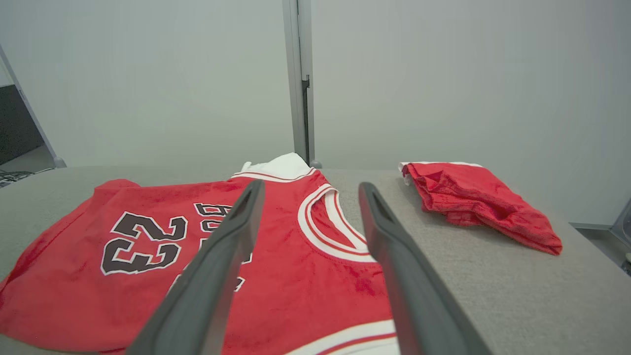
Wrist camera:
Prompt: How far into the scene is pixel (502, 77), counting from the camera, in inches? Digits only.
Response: 22.8

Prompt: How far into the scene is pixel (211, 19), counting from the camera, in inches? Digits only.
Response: 23.8

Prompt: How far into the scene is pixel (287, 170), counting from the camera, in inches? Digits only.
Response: 16.8

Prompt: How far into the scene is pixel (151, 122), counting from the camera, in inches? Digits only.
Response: 30.4

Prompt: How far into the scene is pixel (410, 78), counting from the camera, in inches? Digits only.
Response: 24.1

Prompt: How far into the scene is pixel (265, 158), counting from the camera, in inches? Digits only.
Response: 30.5

